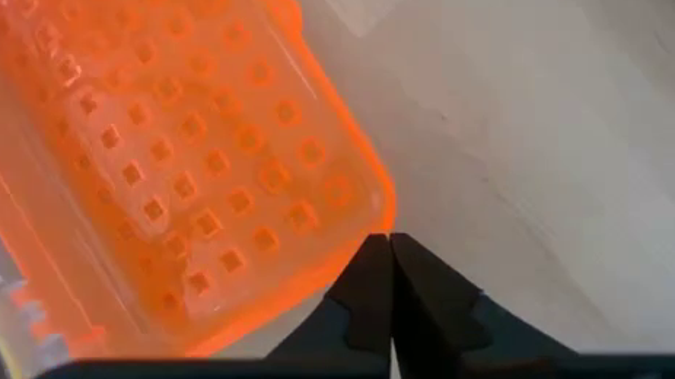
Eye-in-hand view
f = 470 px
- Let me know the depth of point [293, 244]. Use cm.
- 17.3 cm
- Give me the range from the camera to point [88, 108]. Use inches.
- 7.1 in
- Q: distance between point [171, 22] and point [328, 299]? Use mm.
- 138 mm
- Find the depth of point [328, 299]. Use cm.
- 7.3 cm
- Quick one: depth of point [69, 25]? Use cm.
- 17.8 cm
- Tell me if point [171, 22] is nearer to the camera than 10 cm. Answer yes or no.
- No
